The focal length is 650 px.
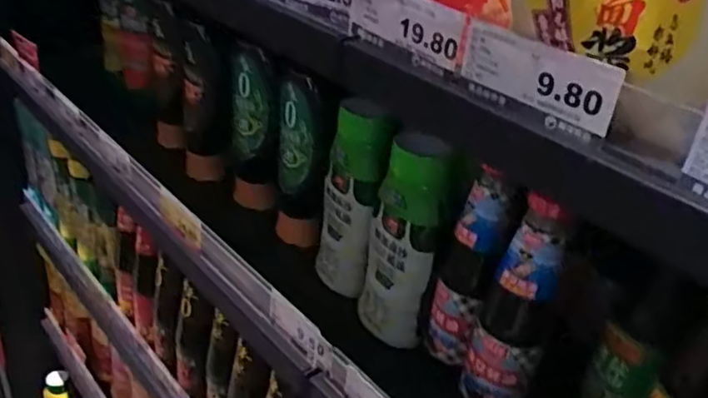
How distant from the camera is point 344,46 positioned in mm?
417

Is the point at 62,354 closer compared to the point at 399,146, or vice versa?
the point at 399,146

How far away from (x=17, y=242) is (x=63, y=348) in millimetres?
247

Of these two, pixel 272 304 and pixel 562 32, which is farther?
pixel 272 304

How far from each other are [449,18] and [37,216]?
1115mm

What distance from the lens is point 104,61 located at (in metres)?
1.027

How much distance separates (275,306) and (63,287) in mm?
917

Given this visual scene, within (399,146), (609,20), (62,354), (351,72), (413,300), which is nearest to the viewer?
(609,20)

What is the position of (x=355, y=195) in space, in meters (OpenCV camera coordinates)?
(0.001, -0.004, 0.623)

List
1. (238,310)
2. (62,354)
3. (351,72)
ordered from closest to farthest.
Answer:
(351,72)
(238,310)
(62,354)

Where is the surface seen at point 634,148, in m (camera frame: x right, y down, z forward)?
(0.130, -0.023, 0.300)

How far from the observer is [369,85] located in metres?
0.471

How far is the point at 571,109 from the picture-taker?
316 millimetres

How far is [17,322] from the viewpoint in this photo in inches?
59.86

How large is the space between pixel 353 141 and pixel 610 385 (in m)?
0.298

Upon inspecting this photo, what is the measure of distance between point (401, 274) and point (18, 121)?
877 mm

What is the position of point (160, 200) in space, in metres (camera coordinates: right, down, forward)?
(-0.226, 0.001, 0.758)

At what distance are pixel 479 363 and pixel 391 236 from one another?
13.2 cm

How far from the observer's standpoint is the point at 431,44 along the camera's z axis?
1.230 feet

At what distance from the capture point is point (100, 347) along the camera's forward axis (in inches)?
50.94

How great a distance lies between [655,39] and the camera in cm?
27.5

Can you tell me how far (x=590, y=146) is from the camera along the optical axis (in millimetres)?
311

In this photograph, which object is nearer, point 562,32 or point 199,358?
point 562,32
